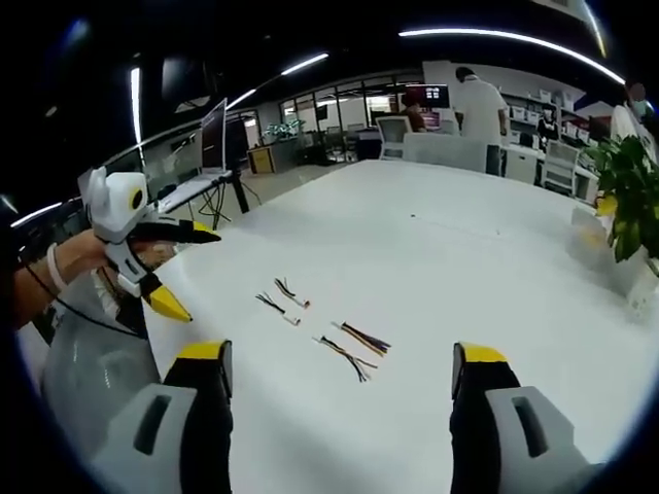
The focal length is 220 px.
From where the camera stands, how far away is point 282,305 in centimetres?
31.3

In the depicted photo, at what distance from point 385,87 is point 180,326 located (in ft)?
19.31

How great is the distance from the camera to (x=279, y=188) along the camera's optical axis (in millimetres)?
3498

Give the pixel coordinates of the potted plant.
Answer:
[629,196]

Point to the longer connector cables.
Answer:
(353, 360)

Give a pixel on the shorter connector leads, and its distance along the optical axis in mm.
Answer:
[270, 303], 319 mm

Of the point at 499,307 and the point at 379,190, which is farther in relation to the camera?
the point at 379,190

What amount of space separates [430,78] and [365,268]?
576.8 centimetres

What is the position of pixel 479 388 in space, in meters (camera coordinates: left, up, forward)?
(-0.055, -0.055, 0.057)

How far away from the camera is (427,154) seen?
37.74 inches

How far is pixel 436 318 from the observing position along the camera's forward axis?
9.92 inches

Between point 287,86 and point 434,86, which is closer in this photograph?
point 434,86

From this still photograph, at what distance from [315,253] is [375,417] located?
1.011ft

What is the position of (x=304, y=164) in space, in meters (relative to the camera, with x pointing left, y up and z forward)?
(0.795, 2.053, 4.981)

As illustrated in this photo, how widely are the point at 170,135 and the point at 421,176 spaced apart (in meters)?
6.23

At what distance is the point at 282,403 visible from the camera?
0.18 metres

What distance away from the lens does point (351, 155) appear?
456.5 cm

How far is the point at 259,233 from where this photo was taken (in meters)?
0.54

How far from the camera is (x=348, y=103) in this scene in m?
4.73

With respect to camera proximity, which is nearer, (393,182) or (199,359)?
(199,359)
